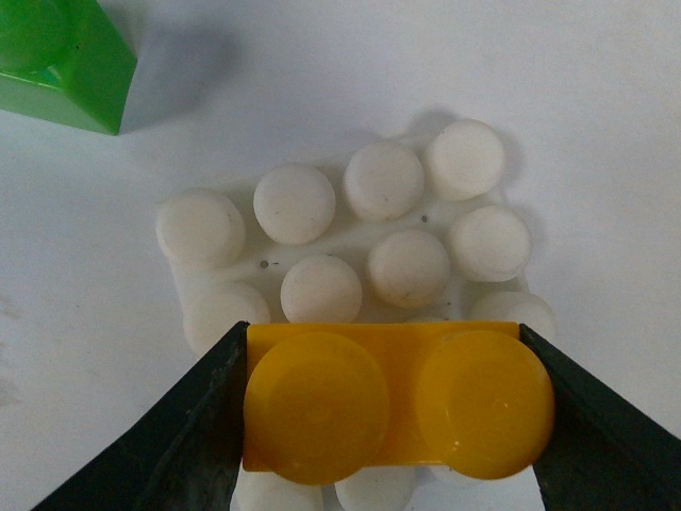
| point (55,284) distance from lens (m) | 0.147 |
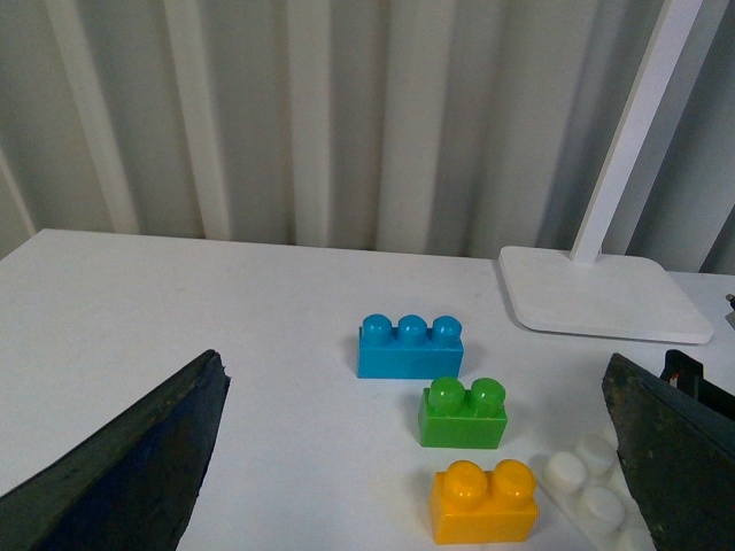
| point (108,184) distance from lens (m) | 0.645 |
